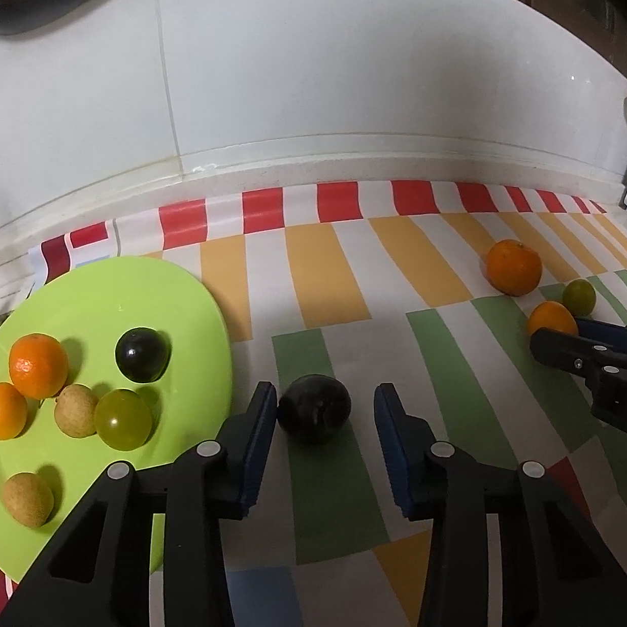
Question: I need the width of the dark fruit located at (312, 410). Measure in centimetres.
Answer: Approximately 2.7 centimetres.

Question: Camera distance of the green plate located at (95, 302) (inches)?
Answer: Around 6.8 inches.

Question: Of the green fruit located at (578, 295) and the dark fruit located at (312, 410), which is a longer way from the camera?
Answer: The green fruit is further.

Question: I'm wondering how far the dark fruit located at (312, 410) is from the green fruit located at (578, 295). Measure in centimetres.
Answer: They're about 20.1 centimetres apart.

